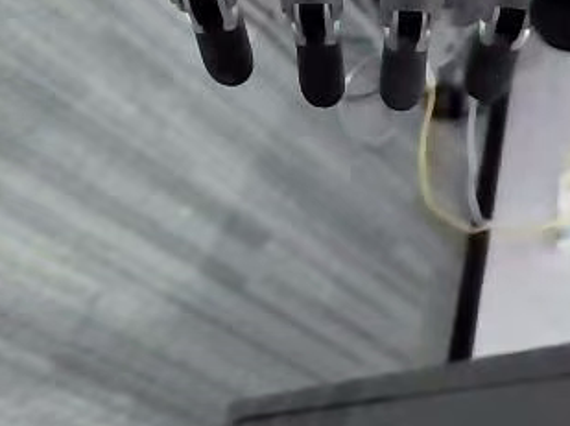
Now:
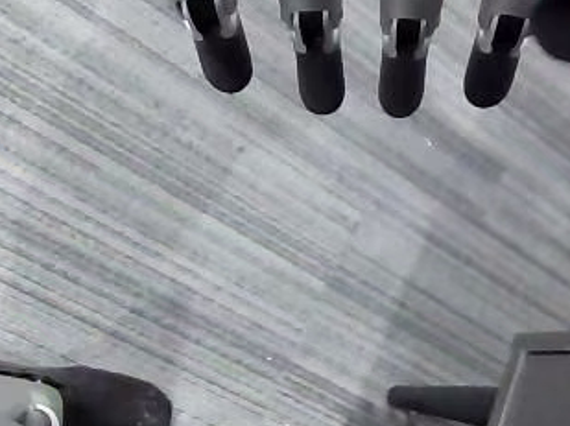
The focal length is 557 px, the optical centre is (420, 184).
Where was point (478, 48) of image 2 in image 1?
moved
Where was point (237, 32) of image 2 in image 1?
on the gripper
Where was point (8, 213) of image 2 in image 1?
out of view
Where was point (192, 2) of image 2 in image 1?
on the gripper
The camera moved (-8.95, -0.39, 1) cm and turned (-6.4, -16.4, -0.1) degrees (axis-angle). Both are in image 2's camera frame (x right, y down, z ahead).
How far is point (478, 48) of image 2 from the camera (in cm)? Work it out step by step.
In image 1: it moved, so can't triangulate
Estimated depth ≈ 14.8 cm
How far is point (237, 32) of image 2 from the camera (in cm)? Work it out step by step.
In image 1: it moves with the camera, so can't triangulate
Estimated depth ≈ 14.6 cm
